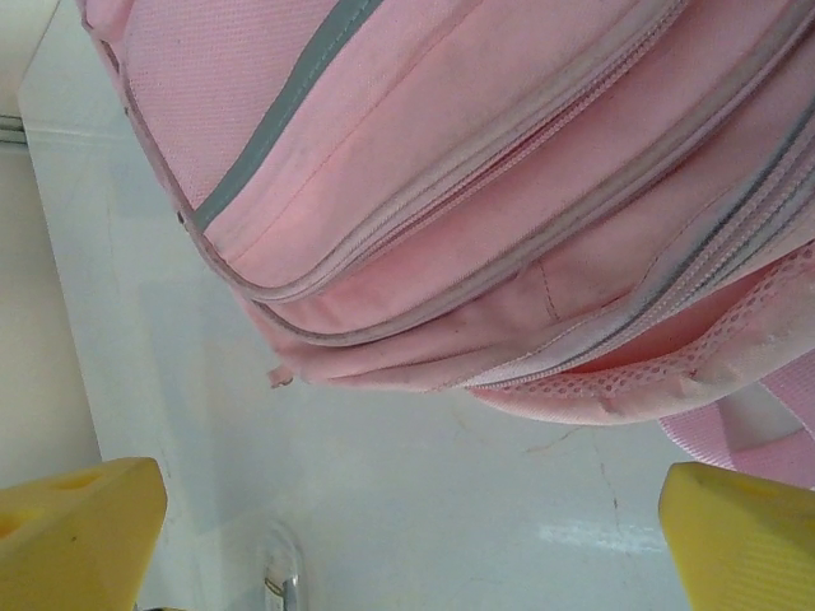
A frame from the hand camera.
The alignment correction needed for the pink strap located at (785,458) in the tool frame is 12.9 centimeters to the right and 5.2 centimeters down.
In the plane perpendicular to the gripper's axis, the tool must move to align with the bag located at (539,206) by 3.9 centimeters to the right and 3.1 centimeters up.
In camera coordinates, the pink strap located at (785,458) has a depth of 17.1 centimeters.
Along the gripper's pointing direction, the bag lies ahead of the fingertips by 8.1 centimeters.
